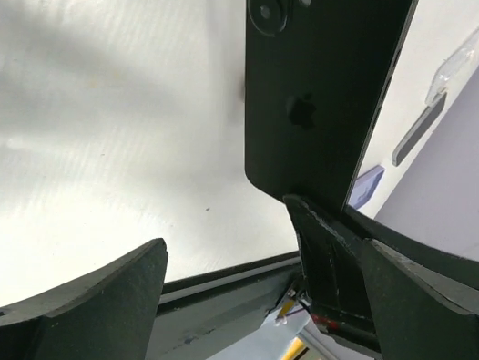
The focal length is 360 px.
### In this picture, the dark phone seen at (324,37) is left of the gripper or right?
right

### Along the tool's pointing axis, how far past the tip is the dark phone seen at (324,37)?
6.0 centimetres

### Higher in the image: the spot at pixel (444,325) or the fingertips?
the fingertips

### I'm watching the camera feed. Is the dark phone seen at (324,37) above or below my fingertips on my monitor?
above

